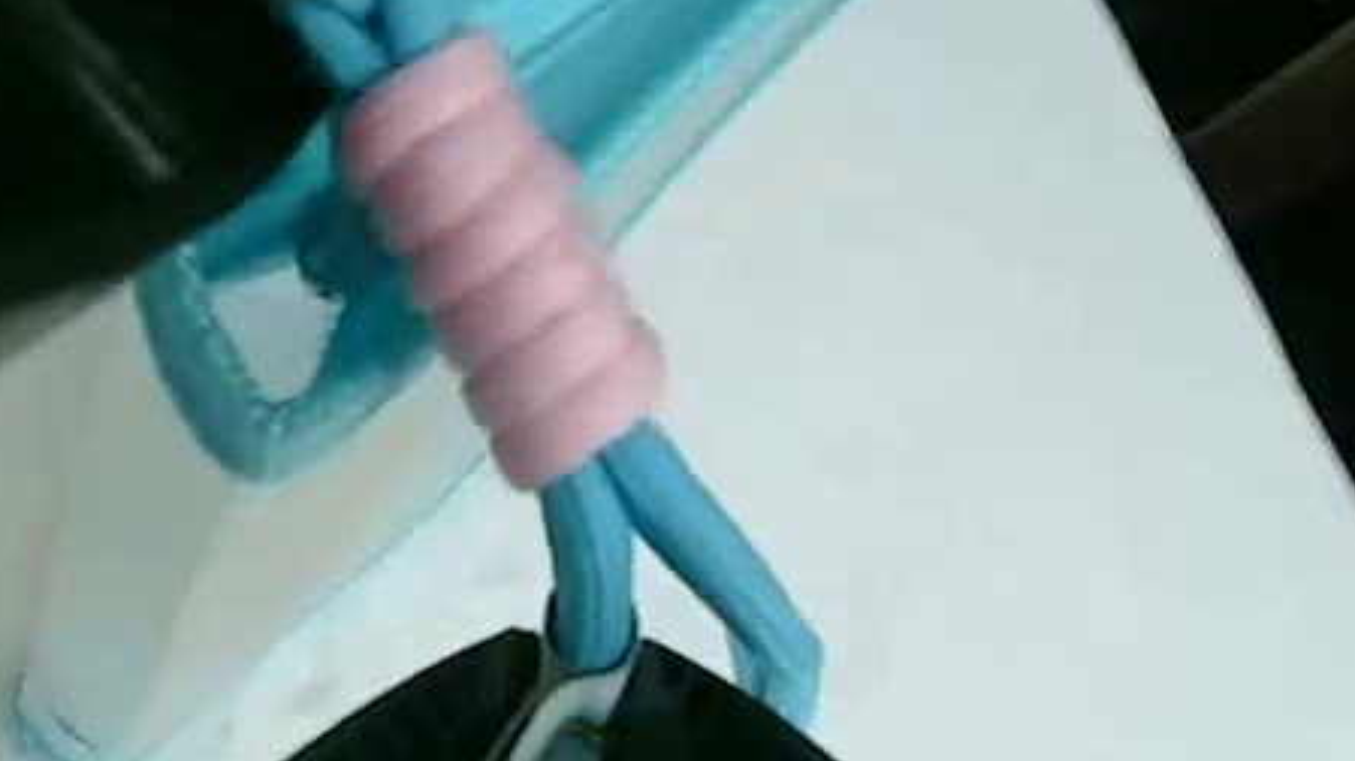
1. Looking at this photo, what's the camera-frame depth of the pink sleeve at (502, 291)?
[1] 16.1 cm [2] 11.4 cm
[2] 11.4 cm
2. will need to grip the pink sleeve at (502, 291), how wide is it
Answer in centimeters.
1.6 cm
